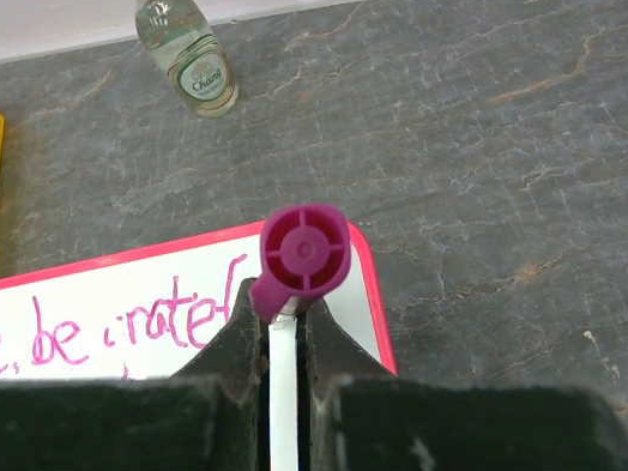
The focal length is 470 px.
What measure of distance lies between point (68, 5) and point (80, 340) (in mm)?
588

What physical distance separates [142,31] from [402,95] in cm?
25.3

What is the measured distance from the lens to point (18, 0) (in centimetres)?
63.9

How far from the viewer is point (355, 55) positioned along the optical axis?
0.498 meters

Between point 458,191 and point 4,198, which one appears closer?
point 458,191

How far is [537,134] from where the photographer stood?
39.7 cm

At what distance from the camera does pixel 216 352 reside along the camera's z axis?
9.5 cm

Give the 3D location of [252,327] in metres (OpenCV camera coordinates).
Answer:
(-0.015, 0.022, 0.112)

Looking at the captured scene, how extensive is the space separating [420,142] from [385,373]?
365 mm

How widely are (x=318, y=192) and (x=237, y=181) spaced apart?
8.7 centimetres

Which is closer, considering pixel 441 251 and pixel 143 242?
pixel 441 251

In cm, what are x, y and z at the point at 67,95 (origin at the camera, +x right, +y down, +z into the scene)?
(-33.4, -19.0, 61.6)

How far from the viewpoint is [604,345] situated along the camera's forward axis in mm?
314

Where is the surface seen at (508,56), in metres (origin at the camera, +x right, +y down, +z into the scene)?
(0.181, -0.167, 0.443)

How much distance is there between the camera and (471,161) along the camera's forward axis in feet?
1.323

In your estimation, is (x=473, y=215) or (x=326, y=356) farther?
(x=473, y=215)

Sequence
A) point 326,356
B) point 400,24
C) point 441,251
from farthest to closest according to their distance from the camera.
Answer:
point 400,24
point 441,251
point 326,356

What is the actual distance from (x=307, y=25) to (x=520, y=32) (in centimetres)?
22.9

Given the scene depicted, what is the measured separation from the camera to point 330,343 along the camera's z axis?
10.2cm

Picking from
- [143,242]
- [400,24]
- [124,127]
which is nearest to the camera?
[143,242]

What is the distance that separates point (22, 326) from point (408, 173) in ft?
1.025

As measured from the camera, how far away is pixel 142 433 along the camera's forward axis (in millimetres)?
36

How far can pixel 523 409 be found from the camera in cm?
3.4
